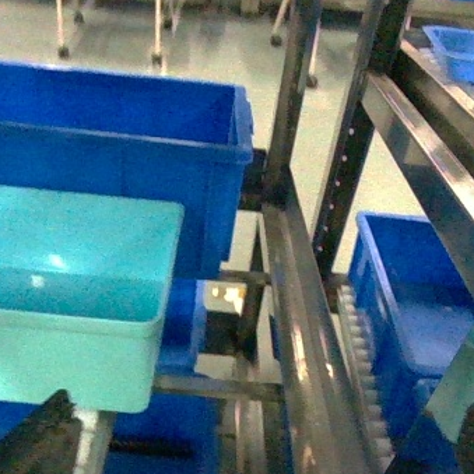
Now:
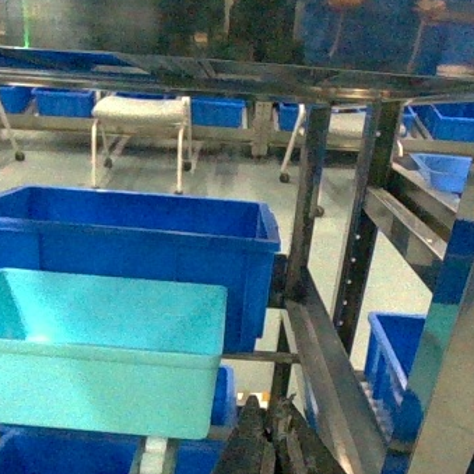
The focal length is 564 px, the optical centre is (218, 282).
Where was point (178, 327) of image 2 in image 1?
[126, 253]
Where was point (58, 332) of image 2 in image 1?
out of view
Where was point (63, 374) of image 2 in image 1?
out of view
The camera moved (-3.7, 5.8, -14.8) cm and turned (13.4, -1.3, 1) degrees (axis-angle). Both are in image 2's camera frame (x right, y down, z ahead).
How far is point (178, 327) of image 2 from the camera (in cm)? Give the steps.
Match in image 1: (126, 253)
Lens distortion: small
Corrected for the turn = (126, 253) rotated by (-13.4, 1.3, -1) degrees = (138, 387)
Shift in y = 387 − 327 = 60 px
Pixels from centre = 387 − 282 = 105 px
Depth = (focal length × move down − pixels from centre × move ahead) ÷ shift = (564 × 5.8 − 105 × (-14.8)) ÷ 60 = (3271.2 − (-1554)) ÷ 60 = 4825.2 ÷ 60 = 80.4 cm
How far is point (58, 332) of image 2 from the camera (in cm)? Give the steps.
Match in image 1: out of view, so can't triangulate
Estimated depth ≈ 81.2 cm
